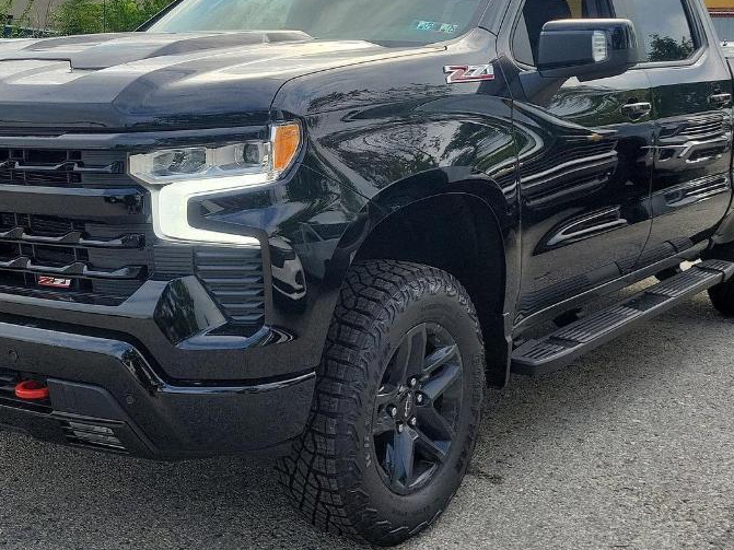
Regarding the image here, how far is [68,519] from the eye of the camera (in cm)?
323

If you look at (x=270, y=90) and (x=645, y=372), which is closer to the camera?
(x=270, y=90)

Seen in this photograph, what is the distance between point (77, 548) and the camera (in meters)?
3.06

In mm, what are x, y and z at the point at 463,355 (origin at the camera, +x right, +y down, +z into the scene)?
(291, 245, 3251)

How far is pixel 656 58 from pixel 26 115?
114 inches

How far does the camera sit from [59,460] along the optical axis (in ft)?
12.0

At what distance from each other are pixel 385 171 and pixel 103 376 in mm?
920

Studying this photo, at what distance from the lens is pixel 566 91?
366 centimetres

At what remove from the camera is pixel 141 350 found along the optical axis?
99.9 inches

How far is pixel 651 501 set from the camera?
11.4ft

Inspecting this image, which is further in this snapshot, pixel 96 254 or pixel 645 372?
pixel 645 372

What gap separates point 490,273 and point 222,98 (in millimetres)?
1225

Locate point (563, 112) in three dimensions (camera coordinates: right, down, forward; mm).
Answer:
(674, -560, 3653)

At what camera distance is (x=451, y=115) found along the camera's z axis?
10.3 ft

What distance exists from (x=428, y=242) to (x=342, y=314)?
24.9 inches

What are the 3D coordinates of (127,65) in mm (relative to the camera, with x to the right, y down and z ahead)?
(-652, -572, 2836)

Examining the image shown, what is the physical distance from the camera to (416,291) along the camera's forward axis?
299 centimetres

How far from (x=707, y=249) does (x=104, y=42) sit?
3.18 metres

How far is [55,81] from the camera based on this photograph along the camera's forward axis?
107 inches

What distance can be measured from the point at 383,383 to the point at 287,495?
1.35 feet

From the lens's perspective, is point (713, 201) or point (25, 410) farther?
point (713, 201)
